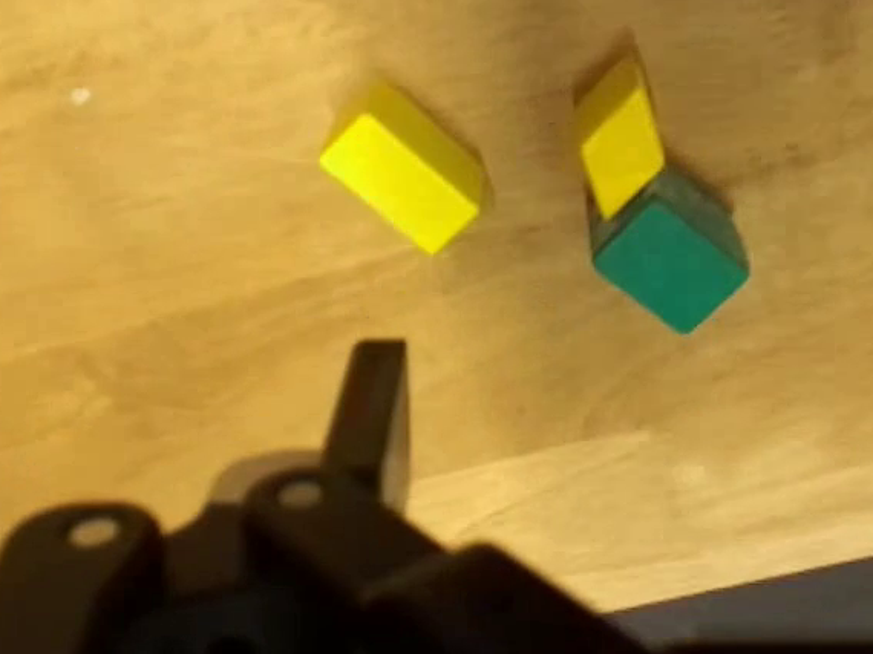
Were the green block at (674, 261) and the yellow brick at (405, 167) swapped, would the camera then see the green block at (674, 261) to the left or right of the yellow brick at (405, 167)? left
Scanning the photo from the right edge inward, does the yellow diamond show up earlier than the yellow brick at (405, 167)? yes
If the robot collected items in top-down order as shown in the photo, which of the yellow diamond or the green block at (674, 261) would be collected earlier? the yellow diamond
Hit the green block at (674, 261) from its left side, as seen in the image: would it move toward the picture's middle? no
